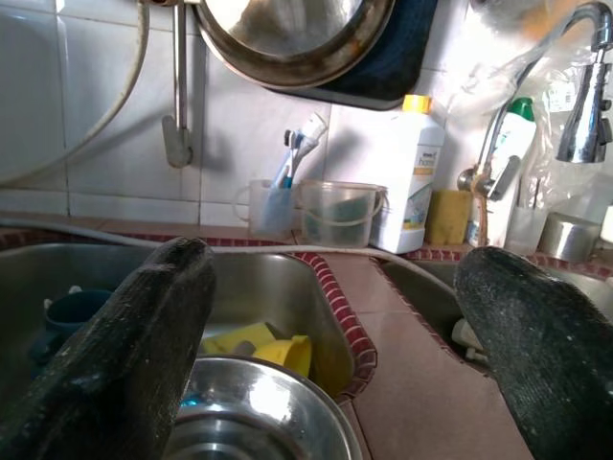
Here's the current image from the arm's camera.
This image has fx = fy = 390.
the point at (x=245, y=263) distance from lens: 55.2 cm
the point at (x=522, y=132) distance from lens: 60.1 cm
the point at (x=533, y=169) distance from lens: 60.9 cm
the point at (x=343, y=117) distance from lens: 61.3 cm
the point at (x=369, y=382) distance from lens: 28.4 cm
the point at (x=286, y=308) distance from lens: 56.2 cm
